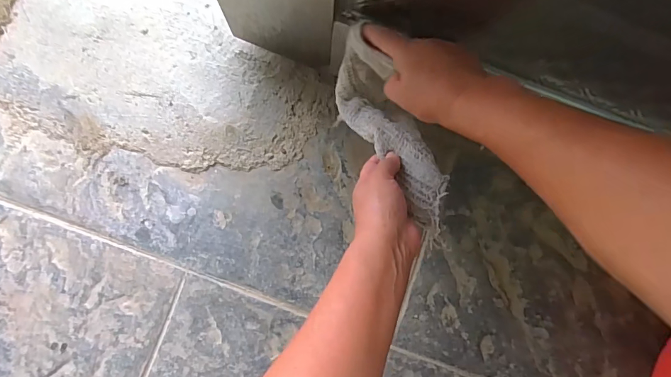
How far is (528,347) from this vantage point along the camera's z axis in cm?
57.5

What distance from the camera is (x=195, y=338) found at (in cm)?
55.7

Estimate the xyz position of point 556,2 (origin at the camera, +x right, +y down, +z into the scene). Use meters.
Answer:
(0.177, -0.149, 0.325)

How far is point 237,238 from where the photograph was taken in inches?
22.58

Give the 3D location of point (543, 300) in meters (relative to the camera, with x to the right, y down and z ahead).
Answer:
(0.301, 0.162, 0.585)

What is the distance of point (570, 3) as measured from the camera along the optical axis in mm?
318

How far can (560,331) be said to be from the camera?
57.9 cm

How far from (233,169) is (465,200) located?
0.343 m

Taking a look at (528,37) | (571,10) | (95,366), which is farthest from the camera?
(95,366)

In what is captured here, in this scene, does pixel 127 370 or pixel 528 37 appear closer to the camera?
pixel 528 37

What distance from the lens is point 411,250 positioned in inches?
13.66

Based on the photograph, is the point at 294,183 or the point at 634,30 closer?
the point at 634,30

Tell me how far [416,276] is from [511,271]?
143mm

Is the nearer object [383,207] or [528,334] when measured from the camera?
[383,207]

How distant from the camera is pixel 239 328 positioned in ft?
1.844

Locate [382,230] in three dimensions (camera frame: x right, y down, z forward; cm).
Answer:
(3.9, 3.5, 33.7)

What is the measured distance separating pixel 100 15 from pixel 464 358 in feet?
2.311

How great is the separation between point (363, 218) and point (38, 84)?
521 mm

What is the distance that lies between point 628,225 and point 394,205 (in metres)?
0.168

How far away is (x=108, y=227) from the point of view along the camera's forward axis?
567 millimetres

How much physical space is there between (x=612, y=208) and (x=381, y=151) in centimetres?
22.6

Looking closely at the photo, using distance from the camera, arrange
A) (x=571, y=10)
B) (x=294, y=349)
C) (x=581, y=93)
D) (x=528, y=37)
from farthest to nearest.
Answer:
1. (x=581, y=93)
2. (x=528, y=37)
3. (x=571, y=10)
4. (x=294, y=349)

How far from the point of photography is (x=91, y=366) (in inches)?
21.36
